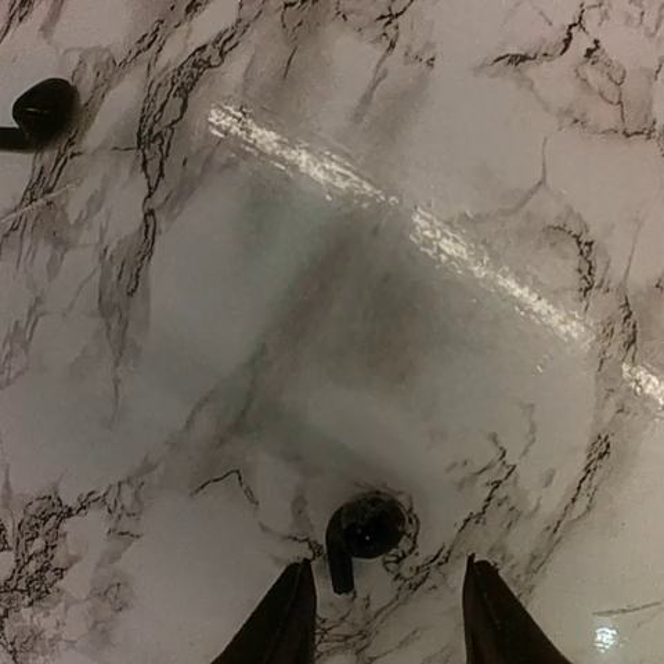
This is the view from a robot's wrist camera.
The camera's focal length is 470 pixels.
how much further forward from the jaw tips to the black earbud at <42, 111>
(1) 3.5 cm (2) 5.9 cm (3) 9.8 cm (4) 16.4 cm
1
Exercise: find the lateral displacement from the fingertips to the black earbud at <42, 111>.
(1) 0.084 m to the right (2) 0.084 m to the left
2
